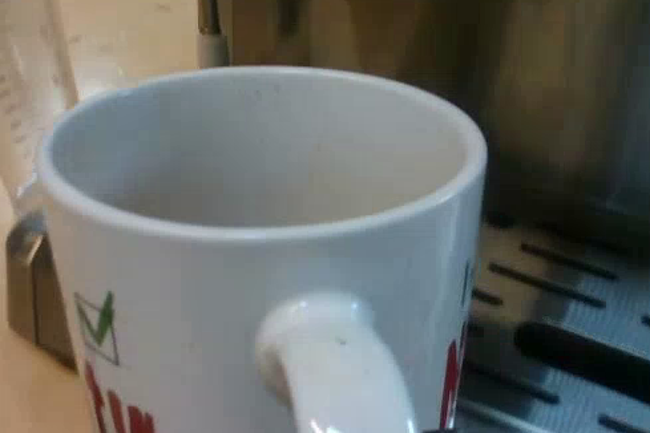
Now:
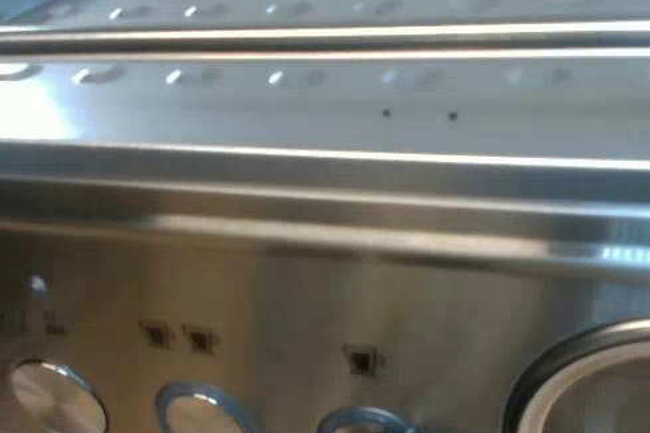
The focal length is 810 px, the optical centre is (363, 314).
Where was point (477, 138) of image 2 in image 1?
out of view
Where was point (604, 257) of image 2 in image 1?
out of view
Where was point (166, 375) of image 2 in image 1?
out of view
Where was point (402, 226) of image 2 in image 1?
out of view
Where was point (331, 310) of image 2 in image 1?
out of view
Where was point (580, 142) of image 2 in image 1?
out of view
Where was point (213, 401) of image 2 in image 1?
out of view
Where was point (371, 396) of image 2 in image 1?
out of view
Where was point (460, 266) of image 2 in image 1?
out of view
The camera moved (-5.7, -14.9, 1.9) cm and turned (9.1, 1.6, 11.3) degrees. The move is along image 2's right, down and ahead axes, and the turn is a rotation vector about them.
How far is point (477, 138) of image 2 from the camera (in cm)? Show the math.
Match in image 1: out of view, so can't triangulate
Depth by eye ≈ 9.7 cm
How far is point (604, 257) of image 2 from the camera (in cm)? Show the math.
Match in image 1: out of view, so can't triangulate
Depth by eye ≈ 9.4 cm
